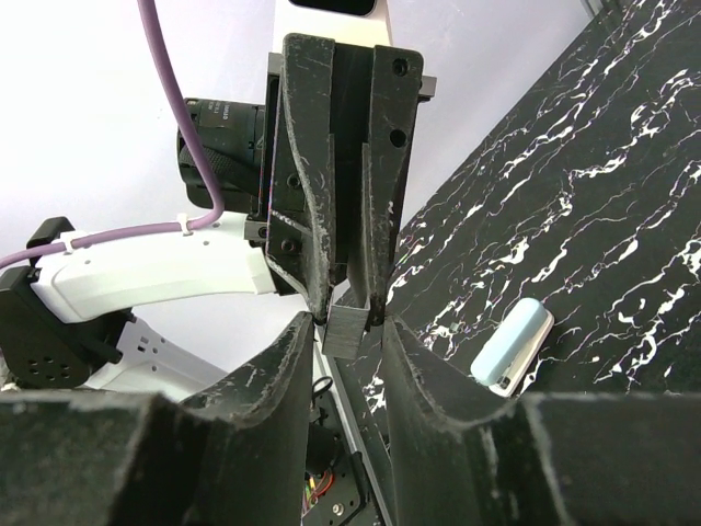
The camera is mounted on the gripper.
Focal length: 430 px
- How much further from the camera does point [255, 54] appear to be than point [283, 466] in cm?
- about 53.9 cm
- I'd like the distance from the camera to point [272, 21]. (in cm)
- about 59.9 cm
- What is the distance between point [283, 466] and point [602, 210], measured point to point in cm?
- about 51.6 cm
- Give the depth of point [573, 39] relative to the camera. (in cm)
- about 70.1 cm
- What's the distance from my viewpoint to point [656, 308] in cm?
- about 39.4 cm
- So how far away from us is point [392, 196] in this picture in cm?
- about 16.1 cm
- What's the distance from my viewpoint to point [602, 210] in cm?
- about 48.6 cm
